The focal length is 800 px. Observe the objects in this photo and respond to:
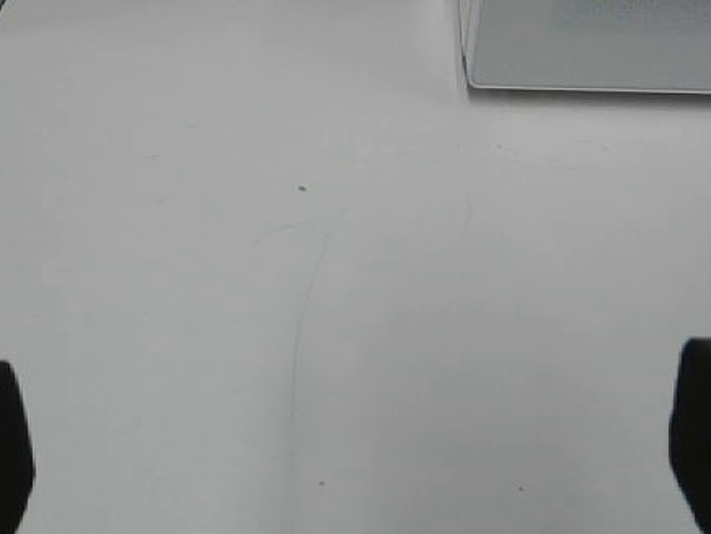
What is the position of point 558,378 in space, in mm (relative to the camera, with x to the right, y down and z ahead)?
(103, 56, 415)

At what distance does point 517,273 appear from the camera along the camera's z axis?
1.492 feet

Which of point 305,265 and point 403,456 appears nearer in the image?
point 403,456

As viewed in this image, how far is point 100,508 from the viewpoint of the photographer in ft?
1.231

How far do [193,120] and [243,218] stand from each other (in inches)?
3.76

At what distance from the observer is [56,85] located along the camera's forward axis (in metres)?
0.555

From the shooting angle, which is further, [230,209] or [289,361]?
[230,209]

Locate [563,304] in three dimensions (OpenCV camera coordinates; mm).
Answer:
(113, 20, 441)

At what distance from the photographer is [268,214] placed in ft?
1.580

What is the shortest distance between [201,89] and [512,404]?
0.304m

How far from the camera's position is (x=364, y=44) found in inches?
22.85

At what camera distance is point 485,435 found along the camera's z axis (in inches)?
15.58

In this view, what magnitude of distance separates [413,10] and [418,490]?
0.374 metres

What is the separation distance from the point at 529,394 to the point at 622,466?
0.174ft

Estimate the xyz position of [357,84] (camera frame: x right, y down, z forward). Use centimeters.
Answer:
(0.2, -12.7, 55.4)

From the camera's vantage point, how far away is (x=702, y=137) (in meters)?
0.517

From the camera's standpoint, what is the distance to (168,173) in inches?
19.79

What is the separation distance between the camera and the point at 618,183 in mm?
494

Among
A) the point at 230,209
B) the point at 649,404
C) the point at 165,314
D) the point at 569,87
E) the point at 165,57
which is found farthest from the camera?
the point at 165,57

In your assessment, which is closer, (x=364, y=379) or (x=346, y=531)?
(x=346, y=531)

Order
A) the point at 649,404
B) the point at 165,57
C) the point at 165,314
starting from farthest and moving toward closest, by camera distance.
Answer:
1. the point at 165,57
2. the point at 165,314
3. the point at 649,404

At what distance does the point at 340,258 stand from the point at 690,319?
192 millimetres

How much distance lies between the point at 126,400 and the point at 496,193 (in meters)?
0.245
